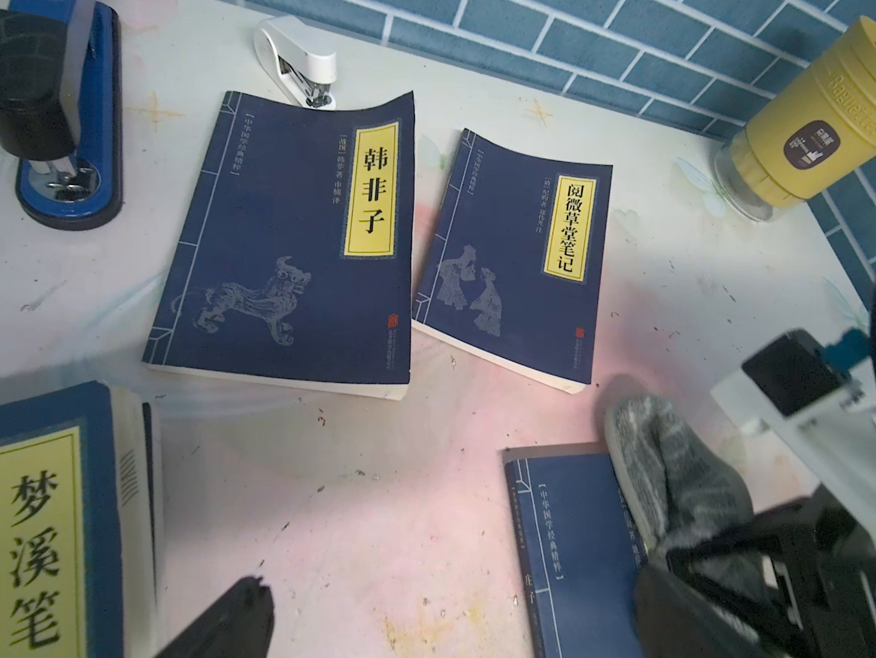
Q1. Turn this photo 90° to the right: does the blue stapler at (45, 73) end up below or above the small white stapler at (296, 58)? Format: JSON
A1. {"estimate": "above"}

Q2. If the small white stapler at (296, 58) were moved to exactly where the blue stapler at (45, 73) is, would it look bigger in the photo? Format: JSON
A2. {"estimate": "yes"}

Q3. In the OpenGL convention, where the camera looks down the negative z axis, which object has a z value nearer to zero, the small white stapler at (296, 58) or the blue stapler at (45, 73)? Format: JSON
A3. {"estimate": "the blue stapler"}

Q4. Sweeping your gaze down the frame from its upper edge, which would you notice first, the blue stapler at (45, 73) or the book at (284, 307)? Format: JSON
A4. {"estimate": "the blue stapler"}

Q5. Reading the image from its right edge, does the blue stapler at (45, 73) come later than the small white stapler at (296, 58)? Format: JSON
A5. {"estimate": "yes"}

